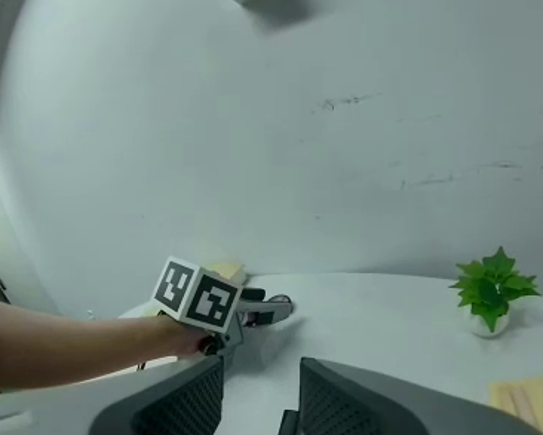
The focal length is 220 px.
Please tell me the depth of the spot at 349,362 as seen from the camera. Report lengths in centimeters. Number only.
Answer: 24.9
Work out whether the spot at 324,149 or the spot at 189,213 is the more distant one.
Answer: spot at 189,213
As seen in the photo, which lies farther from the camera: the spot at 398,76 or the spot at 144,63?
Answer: spot at 144,63
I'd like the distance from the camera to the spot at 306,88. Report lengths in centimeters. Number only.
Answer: 35.4
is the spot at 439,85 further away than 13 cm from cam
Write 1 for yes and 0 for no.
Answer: 1
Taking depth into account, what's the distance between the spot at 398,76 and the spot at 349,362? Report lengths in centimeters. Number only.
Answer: 42.2
